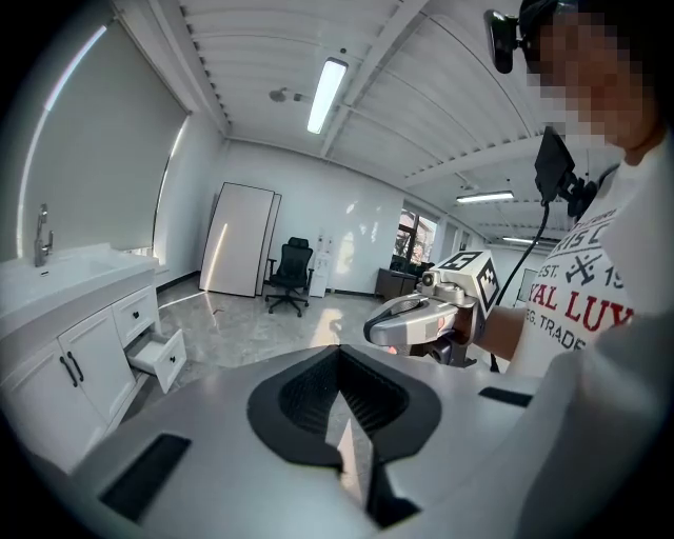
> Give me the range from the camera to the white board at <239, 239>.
About 2322 millimeters.
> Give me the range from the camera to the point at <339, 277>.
About 3411 millimeters.
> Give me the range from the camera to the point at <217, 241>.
About 2181 millimeters.
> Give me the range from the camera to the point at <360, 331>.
About 2130 millimeters.
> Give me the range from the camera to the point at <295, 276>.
About 2581 millimeters.
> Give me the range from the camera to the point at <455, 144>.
About 1749 millimeters.
